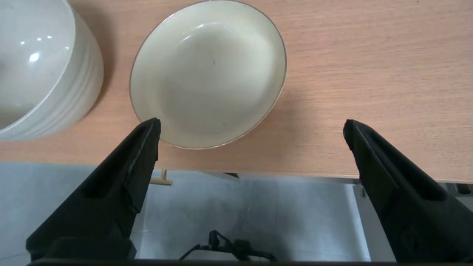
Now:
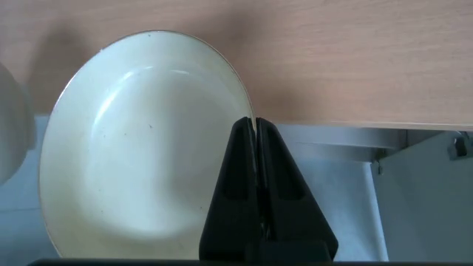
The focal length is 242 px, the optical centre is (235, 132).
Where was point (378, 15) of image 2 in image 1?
[394, 55]
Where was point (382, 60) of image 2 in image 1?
[405, 102]
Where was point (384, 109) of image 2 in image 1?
[415, 157]
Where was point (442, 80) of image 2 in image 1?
[471, 126]
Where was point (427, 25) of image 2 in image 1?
[446, 67]
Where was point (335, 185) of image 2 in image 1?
[322, 207]
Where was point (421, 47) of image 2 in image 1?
[444, 90]
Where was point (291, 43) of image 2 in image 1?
[304, 81]
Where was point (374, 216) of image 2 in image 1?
[362, 237]
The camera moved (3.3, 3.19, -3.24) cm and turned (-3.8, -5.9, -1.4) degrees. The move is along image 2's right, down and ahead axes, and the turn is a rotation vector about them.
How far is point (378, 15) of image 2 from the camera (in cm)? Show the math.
Match in image 1: (394, 55)
Lens distortion: small
With the camera's turn undone = (394, 55) rotated by (3.8, 5.9, 1.4) degrees = (439, 35)
Disparity in x = 439 - 378 = 61 px
Pixels from centre = 439 - 235 = 204 px
Depth = (focal length * move right - pixels from centre * move ahead) / disparity = (242 * 3.3 - 204 * (-3.24)) / 61 = (798.6 - (-660.96)) / 61 = 1459.56 / 61 = 23.9 cm
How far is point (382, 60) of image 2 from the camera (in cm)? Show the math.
Match in image 1: (405, 102)
Lens distortion: small
With the camera's turn undone = (405, 102) rotated by (3.8, 5.9, 1.4) degrees = (448, 87)
Disparity in x = 448 - 382 = 66 px
Pixels from centre = 448 - 235 = 213 px
Depth = (focal length * move right - pixels from centre * move ahead) / disparity = (242 * 3.3 - 213 * (-3.24)) / 66 = (798.6 - (-690.12)) / 66 = 1488.72 / 66 = 22.6 cm
